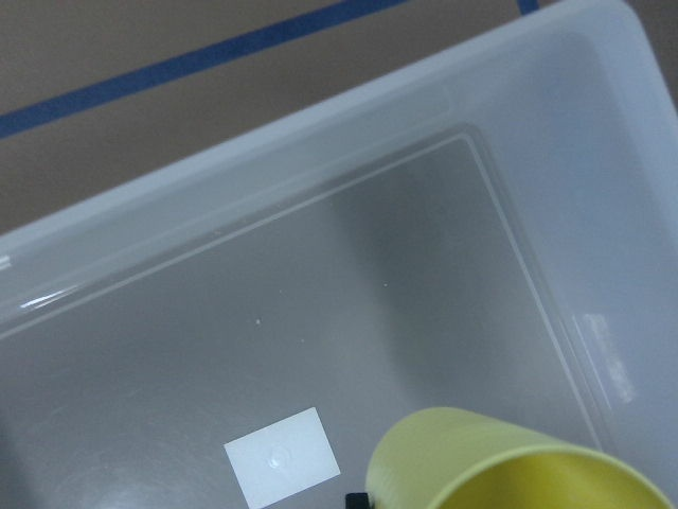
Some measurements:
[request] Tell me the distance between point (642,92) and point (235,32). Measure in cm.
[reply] 17.0
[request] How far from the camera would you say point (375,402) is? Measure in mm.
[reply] 236
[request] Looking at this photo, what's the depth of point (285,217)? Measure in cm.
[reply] 23.1
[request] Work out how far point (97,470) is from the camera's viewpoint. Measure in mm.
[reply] 223
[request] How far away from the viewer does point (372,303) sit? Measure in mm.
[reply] 236
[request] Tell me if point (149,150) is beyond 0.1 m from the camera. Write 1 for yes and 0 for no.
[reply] 1
